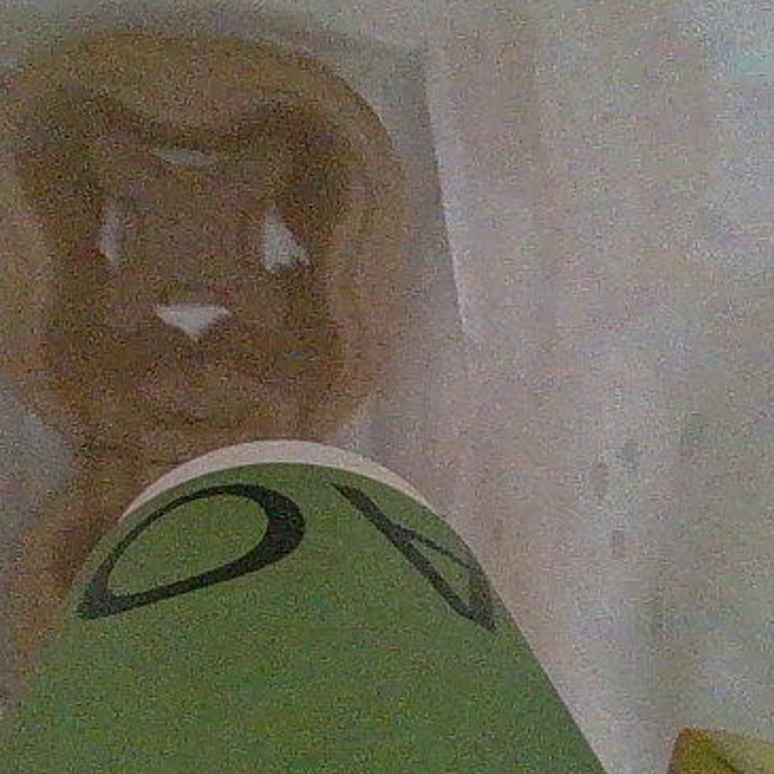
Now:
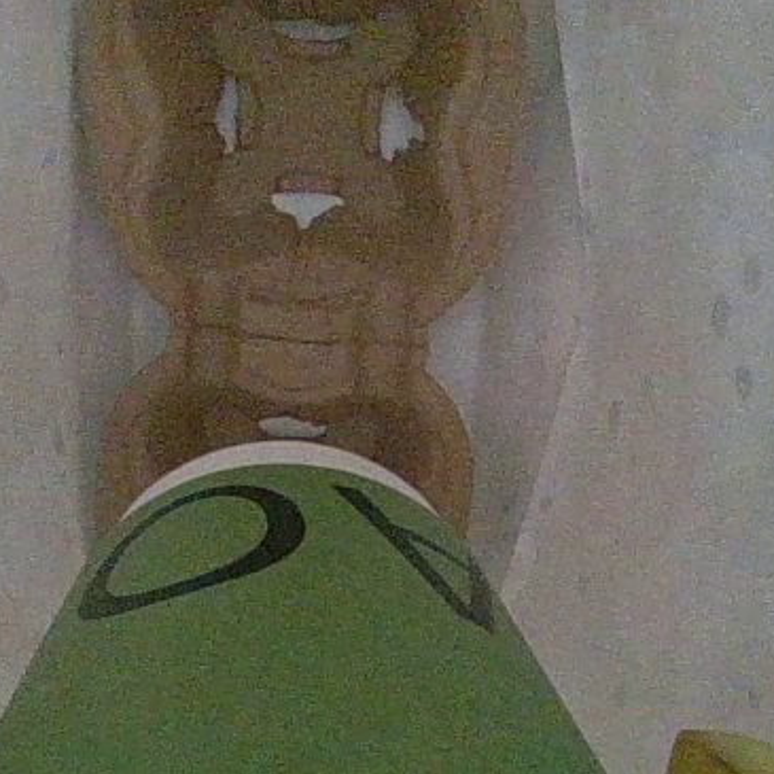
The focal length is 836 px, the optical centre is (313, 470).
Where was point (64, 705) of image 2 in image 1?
on the gripper
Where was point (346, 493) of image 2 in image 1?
on the gripper
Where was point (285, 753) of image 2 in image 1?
on the gripper
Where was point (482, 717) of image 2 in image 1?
on the gripper
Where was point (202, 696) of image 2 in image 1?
on the gripper
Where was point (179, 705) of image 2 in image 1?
on the gripper
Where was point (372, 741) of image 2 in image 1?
on the gripper
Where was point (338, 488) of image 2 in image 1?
on the gripper
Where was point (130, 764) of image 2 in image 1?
on the gripper
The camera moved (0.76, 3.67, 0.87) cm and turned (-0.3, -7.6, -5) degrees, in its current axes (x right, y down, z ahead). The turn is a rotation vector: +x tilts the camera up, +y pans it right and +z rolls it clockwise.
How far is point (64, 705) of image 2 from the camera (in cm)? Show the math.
In image 1: it moves with the camera, so can't triangulate
Depth by eye ≈ 7.7 cm
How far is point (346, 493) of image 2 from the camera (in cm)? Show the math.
In image 1: it moves with the camera, so can't triangulate
Depth by eye ≈ 10.8 cm
